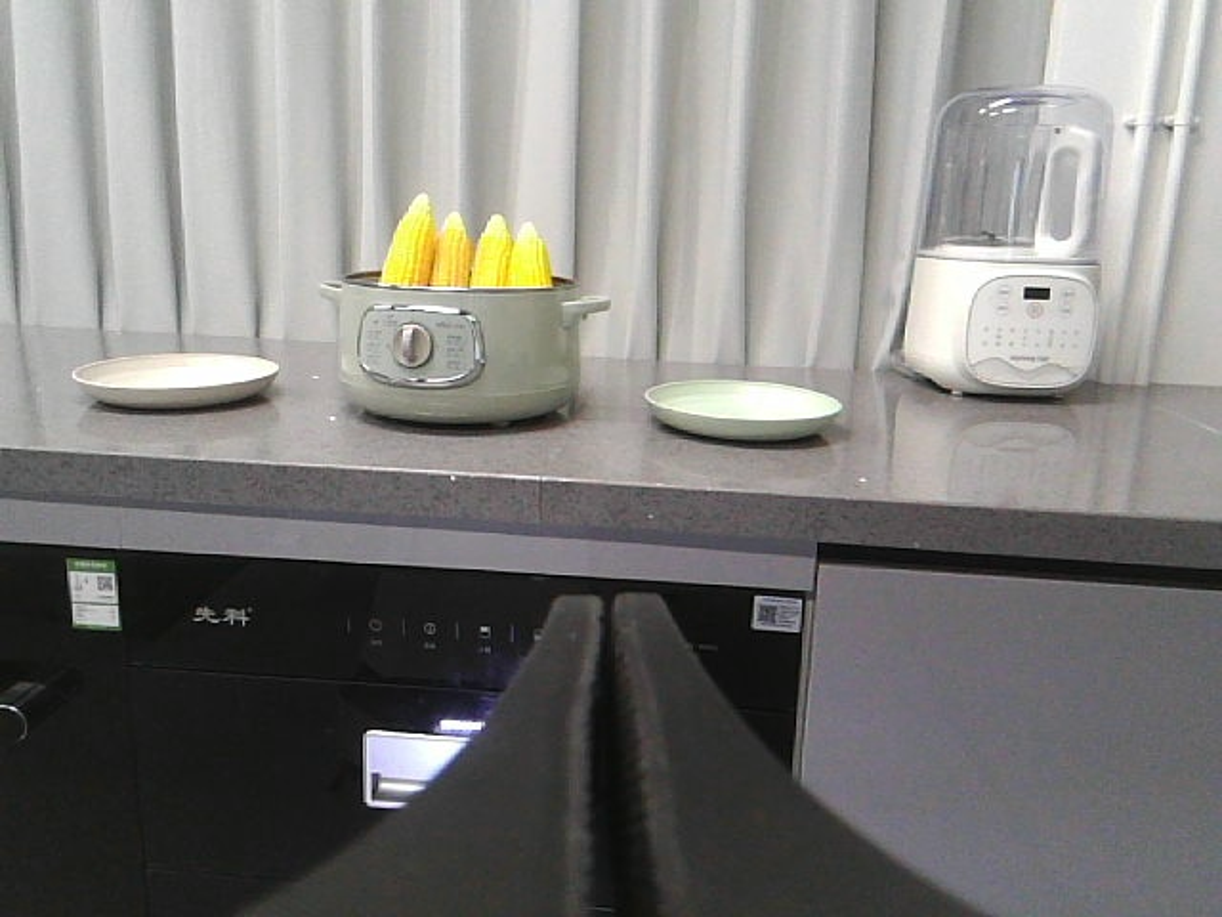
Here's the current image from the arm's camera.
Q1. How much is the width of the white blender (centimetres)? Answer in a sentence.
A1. I'd say 21.4cm.

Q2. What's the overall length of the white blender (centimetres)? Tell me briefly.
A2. 35.8cm or so.

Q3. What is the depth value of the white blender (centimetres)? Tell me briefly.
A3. Looks like 111.0cm.

